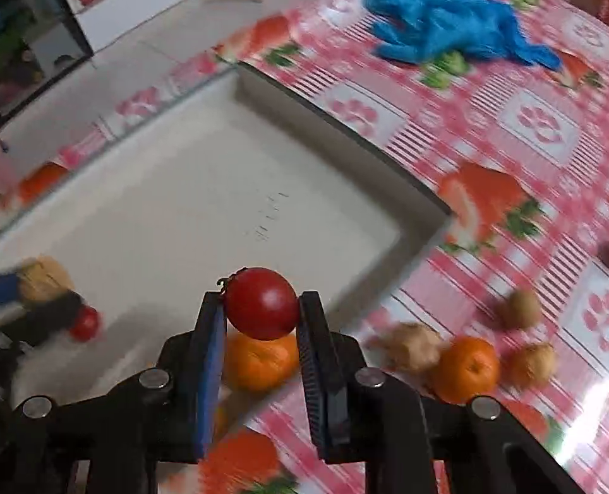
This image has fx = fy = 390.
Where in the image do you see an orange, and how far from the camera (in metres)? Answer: (259, 364), 0.183 metres
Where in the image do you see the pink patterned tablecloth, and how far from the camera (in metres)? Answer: (553, 130), 0.284 metres
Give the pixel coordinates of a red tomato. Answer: (263, 302)
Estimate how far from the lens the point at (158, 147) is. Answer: 0.286 metres
